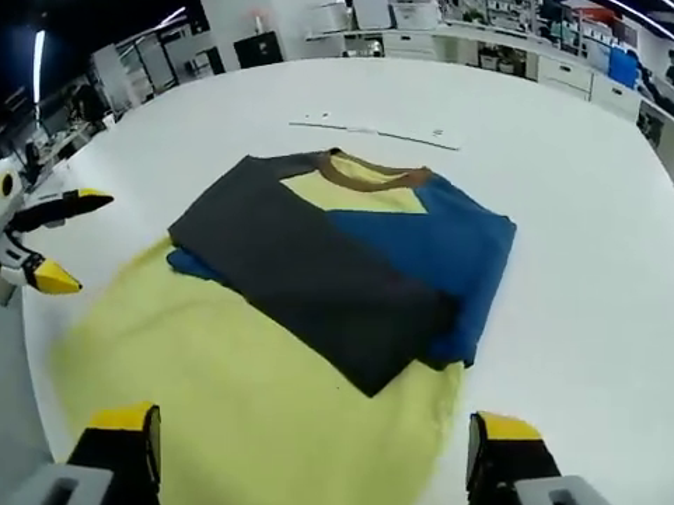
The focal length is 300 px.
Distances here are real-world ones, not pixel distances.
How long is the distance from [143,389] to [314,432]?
0.476ft

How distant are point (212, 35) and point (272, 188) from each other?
3268 mm

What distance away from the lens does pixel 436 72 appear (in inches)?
26.20

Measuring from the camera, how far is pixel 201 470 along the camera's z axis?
13.8 centimetres

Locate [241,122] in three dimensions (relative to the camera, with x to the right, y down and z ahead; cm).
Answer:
(-19.2, -27.6, 55.4)

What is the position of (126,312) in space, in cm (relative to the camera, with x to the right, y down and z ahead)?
(-21.2, 5.7, 24.0)

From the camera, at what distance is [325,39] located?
7.482 ft

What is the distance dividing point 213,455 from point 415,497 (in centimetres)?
12.9

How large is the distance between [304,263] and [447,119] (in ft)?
1.179

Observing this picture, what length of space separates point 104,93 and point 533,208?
6428mm

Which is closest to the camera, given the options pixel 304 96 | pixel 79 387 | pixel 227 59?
pixel 79 387

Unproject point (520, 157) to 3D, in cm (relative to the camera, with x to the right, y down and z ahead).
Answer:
(25.2, -13.3, 33.4)

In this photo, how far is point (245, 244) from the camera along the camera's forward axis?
27.1cm

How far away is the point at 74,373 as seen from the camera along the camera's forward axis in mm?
193

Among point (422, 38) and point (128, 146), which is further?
point (422, 38)

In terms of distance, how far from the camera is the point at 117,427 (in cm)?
6.5

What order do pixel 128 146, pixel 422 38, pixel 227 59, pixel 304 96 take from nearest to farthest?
1. pixel 304 96
2. pixel 128 146
3. pixel 422 38
4. pixel 227 59

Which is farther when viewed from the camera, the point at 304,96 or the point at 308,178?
the point at 304,96

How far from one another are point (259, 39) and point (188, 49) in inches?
166.29

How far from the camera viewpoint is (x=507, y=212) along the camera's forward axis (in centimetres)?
26.5

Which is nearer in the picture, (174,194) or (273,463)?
(273,463)

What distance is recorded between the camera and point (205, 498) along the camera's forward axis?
0.406 ft

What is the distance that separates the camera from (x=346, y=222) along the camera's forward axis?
0.277 meters
